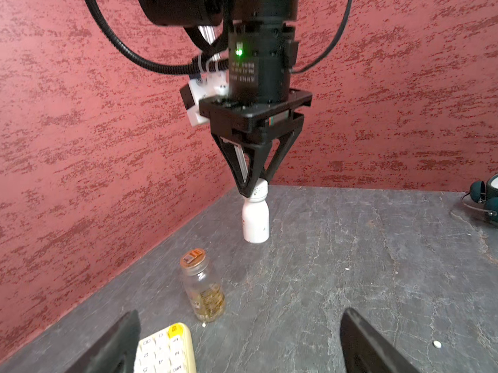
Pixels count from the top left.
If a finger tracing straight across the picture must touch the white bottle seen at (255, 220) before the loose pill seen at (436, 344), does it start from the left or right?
left
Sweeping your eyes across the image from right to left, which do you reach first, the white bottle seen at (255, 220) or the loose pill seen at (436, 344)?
the loose pill
